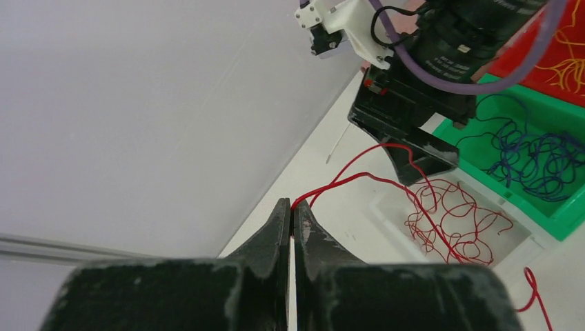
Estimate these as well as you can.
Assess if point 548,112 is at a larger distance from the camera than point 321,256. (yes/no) yes
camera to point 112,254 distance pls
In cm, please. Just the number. 61.7
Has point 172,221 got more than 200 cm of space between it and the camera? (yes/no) no
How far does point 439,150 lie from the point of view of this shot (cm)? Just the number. 24.7
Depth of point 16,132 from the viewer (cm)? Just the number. 44.5
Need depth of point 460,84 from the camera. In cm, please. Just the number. 22.2
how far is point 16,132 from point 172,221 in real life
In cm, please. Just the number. 31.2
